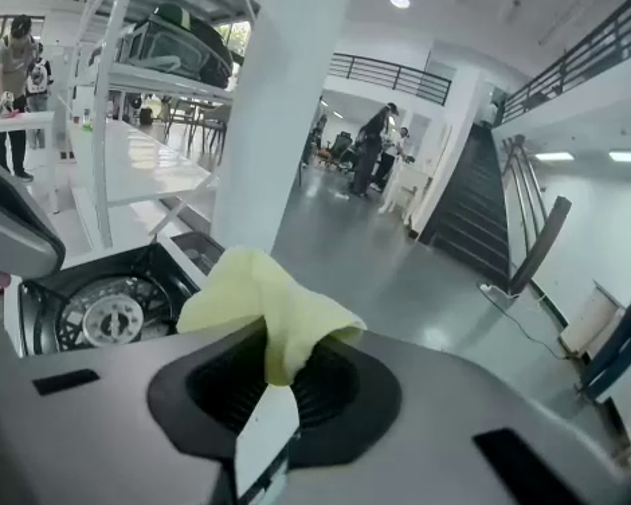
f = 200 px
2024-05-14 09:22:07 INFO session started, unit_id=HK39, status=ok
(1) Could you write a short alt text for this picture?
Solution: A gripper holds a soft piece of cloth in a bright indoor hall, with people and a staircase in the background.
(2) Of pixel 208,35 and pixel 173,271, is the latter farther from the camera? Write 1 for yes and 0 for no.
Solution: 0
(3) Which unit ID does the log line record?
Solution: The log line records the unit ID HK39.
(4) What distance is the burner seen at 106,314 from the camera at (cm)?
Solution: 15.5 cm
(5) Could you figure out which of pixel 202,332 and pixel 434,106 is farther away?
Solution: pixel 434,106
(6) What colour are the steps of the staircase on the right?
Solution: The steps are dark, close to black.
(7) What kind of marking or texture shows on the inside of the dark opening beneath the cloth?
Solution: It has a series of fine ridges or ribs running along its dark surface.
